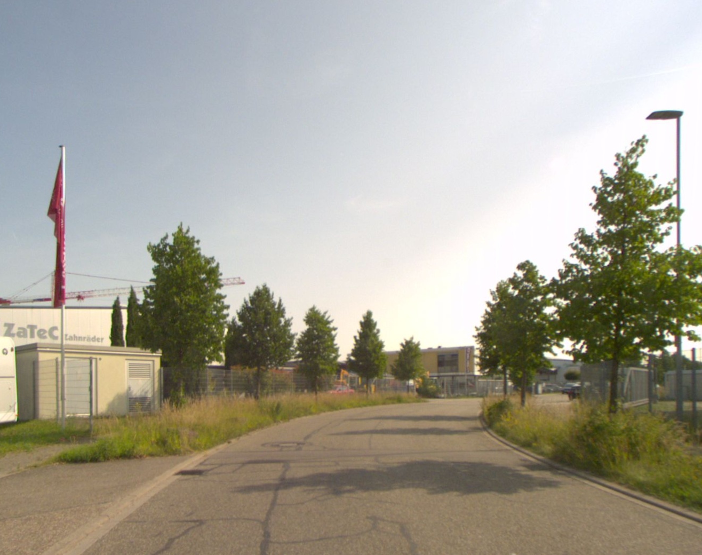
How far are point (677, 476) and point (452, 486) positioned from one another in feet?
10.5

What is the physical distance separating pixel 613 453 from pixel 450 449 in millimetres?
4305

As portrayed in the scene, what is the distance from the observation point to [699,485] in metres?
6.83

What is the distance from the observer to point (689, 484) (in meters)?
6.68

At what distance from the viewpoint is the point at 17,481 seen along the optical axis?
22.4ft

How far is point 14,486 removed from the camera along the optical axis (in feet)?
21.3

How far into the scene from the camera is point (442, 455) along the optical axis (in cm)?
1092

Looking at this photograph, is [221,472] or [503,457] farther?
[503,457]

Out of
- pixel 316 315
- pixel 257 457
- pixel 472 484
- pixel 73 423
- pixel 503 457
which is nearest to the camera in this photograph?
pixel 472 484

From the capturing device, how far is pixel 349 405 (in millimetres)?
28541

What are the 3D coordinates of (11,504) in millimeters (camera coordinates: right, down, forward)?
(-4571, 2969, 5555)

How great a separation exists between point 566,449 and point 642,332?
2372 mm

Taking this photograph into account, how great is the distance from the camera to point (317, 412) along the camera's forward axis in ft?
77.0

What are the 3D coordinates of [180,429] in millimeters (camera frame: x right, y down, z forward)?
(-4275, 3707, 11236)

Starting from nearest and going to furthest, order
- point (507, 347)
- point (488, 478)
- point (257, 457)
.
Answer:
point (488, 478), point (257, 457), point (507, 347)

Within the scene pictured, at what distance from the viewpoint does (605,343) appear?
863 centimetres

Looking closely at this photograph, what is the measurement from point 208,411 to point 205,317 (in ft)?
11.6

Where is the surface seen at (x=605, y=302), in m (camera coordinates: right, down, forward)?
(4.57, 0.55, 9.62)

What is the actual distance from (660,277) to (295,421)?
13.9m

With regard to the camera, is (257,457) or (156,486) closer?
(156,486)

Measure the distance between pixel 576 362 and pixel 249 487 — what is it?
262 inches

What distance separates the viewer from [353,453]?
35.7 ft

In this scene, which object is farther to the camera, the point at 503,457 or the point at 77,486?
the point at 503,457
